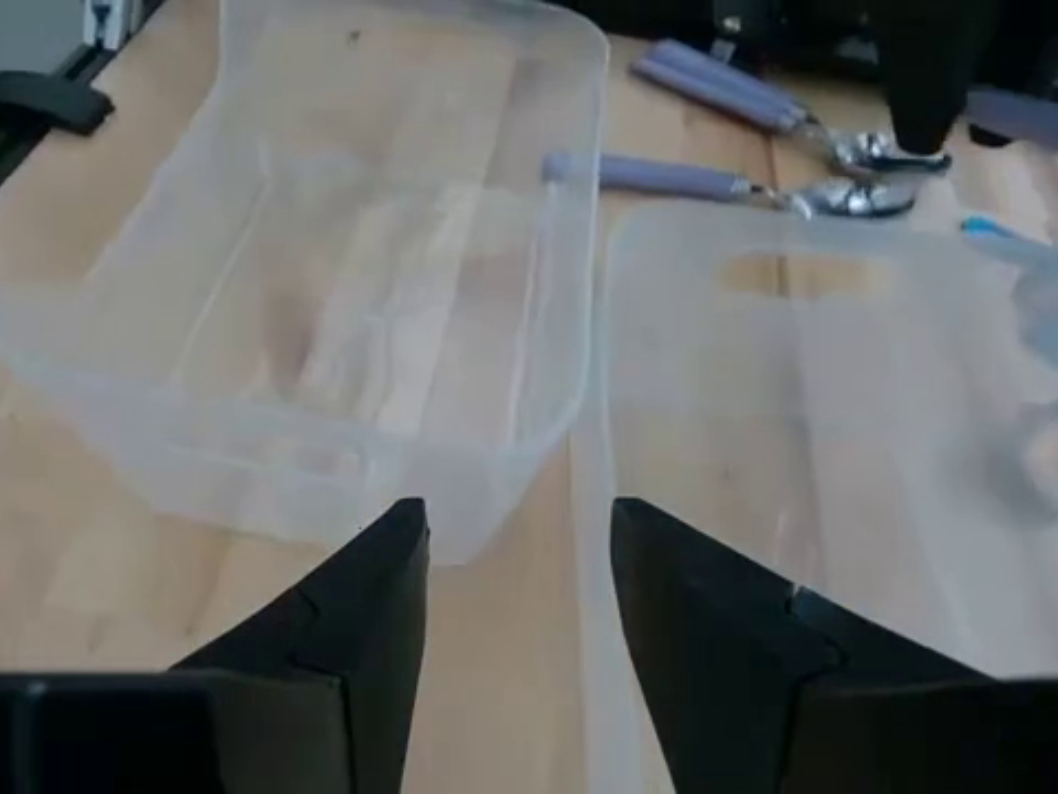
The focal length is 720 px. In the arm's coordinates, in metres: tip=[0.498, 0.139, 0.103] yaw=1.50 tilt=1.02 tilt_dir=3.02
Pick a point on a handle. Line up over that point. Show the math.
Handle: at (719, 95)
Where the gripper would land: (466, 716)
Offset right in the picture ~ 0.137 m
Offset up in the picture ~ 0.317 m
Picture right, in the arm's axes = (cos(yaw), sin(yaw)) = (cos(1.50), sin(1.50)) = (0.071, 0.997)
Picture up, in the arm's axes = (-sin(yaw), cos(yaw)) = (-0.997, 0.071)
Move = offset right * picture right + offset up * picture up = 0.137 * (0.071, 0.997) + 0.317 * (-0.997, 0.071) = (-0.306, 0.159) m
Target = tip + move = (0.498, 0.139) + (-0.306, 0.159) = (0.192, 0.298) m
Distance to move = sqrt((-0.306)**2 + 0.159**2) = 0.345 m
Lined up before the move (within 0.02 m)? 0.345 >= 0.02, so no
